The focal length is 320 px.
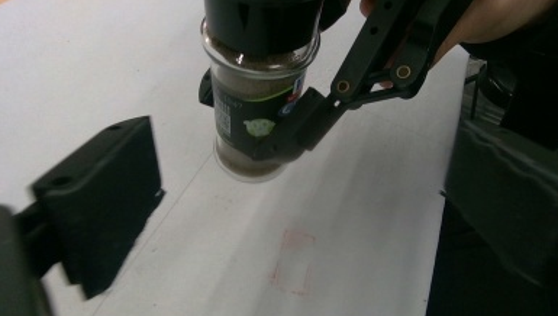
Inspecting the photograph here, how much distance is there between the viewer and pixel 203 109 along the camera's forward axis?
0.297 m

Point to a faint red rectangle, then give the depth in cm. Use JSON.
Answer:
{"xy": [292, 265], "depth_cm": 22.7}

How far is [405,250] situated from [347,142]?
0.349ft

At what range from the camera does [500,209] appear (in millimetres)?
73

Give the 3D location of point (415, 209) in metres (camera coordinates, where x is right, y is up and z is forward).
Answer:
(0.116, -0.044, 0.265)

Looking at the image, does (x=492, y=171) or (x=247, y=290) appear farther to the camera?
(x=247, y=290)

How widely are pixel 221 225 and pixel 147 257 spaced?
0.055 metres

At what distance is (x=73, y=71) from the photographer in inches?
11.99

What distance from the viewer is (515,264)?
0.070 metres

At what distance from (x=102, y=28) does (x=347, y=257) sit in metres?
0.342

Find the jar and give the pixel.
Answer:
(258, 118)

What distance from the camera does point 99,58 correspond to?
1.043ft

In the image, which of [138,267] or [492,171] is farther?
[138,267]

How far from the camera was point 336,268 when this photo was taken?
0.755 feet

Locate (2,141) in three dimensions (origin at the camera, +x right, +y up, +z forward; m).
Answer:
(-0.224, 0.013, 0.256)

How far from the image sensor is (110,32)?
34.1 centimetres

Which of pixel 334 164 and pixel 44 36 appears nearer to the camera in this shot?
pixel 334 164

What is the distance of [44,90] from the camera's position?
0.289 meters

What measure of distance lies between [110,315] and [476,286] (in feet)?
0.832
